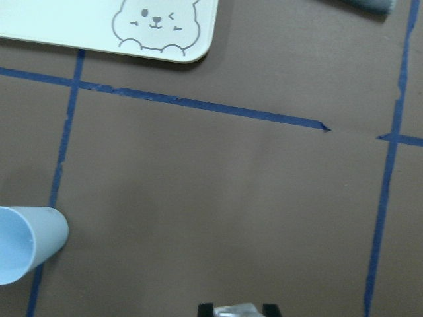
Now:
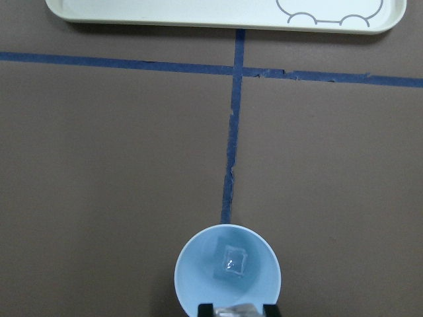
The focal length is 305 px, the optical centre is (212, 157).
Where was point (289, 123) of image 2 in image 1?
[110, 131]
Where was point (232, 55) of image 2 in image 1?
[72, 69]
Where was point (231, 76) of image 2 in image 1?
[69, 87]
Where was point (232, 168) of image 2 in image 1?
[62, 163]
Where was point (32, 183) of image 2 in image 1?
out of view
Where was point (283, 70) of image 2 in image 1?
[111, 87]
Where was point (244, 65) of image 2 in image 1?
[81, 79]
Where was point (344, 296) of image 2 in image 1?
[133, 272]
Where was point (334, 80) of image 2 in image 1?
[150, 99]
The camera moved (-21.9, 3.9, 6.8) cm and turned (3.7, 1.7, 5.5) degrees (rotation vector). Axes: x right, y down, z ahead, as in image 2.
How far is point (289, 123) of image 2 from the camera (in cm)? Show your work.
Match in image 1: (110, 131)
Lens distortion: small
Corrected for the turn = (110, 131) rotated by (-3.7, -1.7, -5.5) degrees = (99, 161)
Disparity in x = 99 - 289 = -190 px
Pixels from centre = 99 - 212 = -113 px
Depth = (focal length * move right - pixels from centre * move ahead) / disparity = (305 * (-21.9) - (-113) * 6.8) / (-190) = (-6679.5 - (-768.4)) / (-190) = -5911.1 / (-190) = 31.1 cm
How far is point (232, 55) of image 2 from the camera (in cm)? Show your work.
Match in image 1: (72, 69)
Lens distortion: small
Corrected for the turn = (72, 69) rotated by (-3.7, -1.7, -5.5) degrees = (56, 103)
Disparity in x = 56 - 232 = -176 px
Pixels from centre = 56 - 212 = -156 px
Depth = (focal length * move right - pixels from centre * move ahead) / disparity = (305 * (-21.9) - (-156) * 6.8) / (-176) = (-6679.5 - (-1060.8)) / (-176) = -5618.7 / (-176) = 31.9 cm
